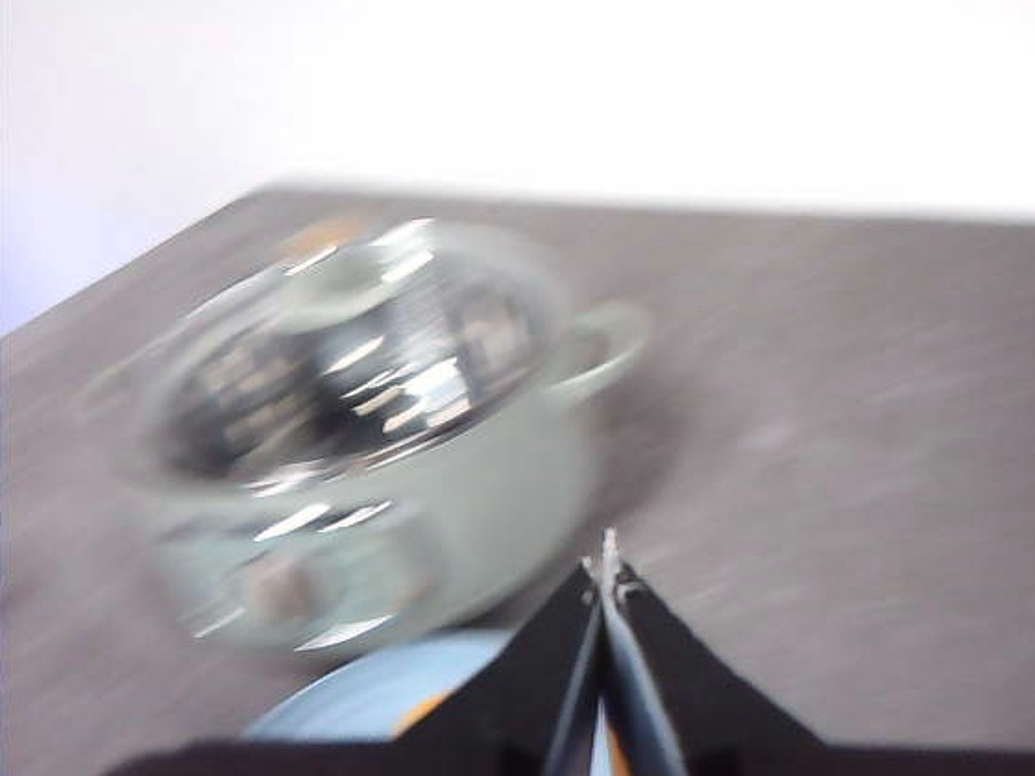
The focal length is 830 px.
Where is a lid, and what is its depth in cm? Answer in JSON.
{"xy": [357, 353], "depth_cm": 55.7}
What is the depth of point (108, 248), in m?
1.21
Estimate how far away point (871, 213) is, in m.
0.77
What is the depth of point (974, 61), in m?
0.66
